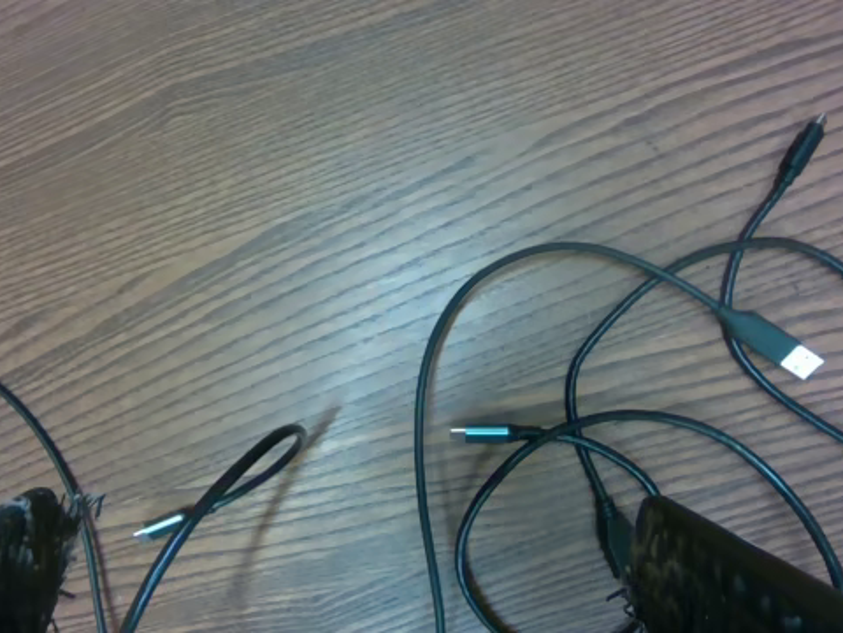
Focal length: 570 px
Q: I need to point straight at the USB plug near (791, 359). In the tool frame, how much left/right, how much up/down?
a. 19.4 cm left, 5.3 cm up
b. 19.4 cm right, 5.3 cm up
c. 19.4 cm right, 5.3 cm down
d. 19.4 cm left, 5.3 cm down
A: c
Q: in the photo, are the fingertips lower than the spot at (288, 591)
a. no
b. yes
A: a
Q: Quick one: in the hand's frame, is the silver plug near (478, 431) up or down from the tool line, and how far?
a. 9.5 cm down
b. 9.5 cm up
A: a
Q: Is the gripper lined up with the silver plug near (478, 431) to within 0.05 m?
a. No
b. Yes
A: a
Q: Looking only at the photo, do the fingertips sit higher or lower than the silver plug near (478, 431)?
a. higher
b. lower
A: b
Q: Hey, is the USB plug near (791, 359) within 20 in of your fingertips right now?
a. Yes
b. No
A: a
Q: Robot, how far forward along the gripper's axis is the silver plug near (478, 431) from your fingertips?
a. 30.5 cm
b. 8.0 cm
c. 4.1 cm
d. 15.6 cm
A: d
